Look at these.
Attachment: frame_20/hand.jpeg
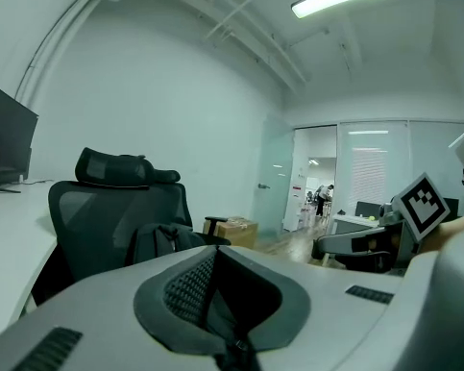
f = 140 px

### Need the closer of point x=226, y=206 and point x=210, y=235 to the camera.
Point x=210, y=235.

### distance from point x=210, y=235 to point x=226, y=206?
2.8 ft.

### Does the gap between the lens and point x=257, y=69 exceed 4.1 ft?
Yes.

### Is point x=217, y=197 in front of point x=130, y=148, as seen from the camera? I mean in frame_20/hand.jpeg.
No.

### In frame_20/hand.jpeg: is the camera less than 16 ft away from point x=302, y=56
Yes.

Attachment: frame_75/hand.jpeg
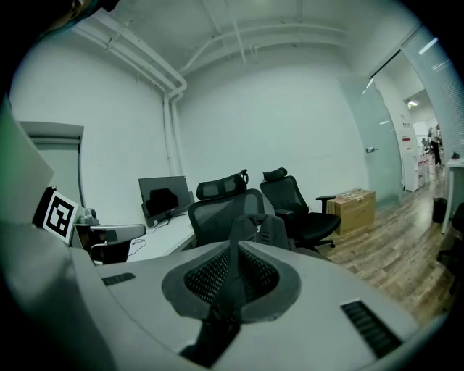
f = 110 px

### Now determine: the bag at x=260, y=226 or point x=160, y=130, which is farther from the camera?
Point x=160, y=130.

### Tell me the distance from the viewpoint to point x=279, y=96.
4.9 ft.

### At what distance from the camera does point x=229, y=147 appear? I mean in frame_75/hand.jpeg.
5.5 ft.

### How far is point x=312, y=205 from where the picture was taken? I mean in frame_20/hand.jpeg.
15.3 ft.

